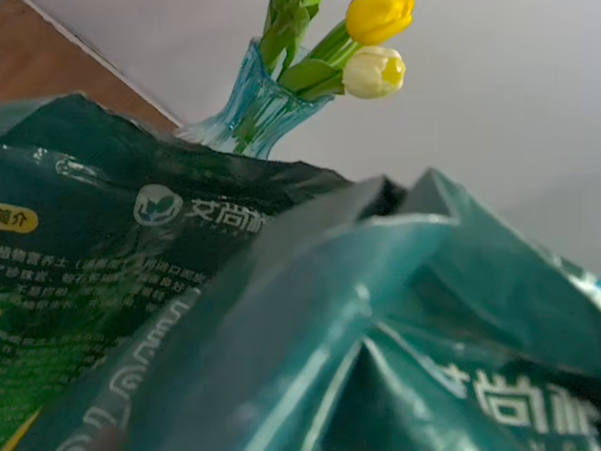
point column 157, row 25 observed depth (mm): 709
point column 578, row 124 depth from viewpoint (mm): 671
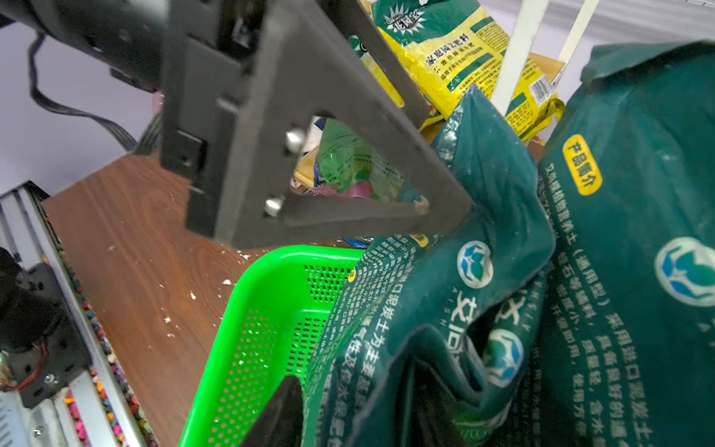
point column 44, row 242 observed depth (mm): 468
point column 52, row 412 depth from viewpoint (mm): 334
